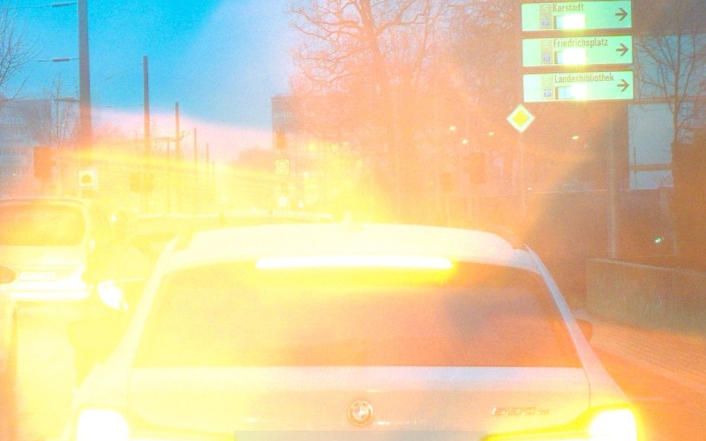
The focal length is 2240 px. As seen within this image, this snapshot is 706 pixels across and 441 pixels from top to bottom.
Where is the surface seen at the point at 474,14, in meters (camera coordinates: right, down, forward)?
(1.96, -3.29, 36.07)

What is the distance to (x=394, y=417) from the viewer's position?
6.12 metres

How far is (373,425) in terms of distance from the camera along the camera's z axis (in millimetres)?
6111

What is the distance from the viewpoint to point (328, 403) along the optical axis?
20.0 ft

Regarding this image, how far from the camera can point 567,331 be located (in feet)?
20.4

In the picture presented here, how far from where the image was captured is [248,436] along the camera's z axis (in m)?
6.09

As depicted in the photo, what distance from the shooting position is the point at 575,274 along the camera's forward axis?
6219 millimetres

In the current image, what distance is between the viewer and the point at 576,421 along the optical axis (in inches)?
243

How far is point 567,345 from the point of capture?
243 inches

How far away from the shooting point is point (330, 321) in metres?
6.18
